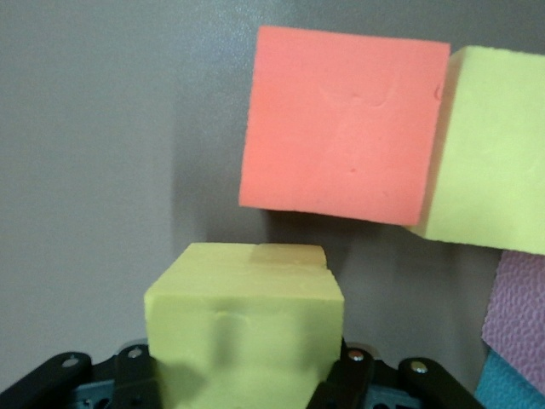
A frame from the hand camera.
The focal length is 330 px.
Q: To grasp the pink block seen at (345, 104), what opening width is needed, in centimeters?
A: About 6.1 cm, judging by the image.
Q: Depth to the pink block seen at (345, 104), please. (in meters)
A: 0.107 m.
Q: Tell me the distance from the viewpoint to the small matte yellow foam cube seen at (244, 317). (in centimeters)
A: Roughly 10.2 cm from the viewpoint.
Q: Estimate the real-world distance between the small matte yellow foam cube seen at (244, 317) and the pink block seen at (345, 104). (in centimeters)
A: Close to 7.5 cm.
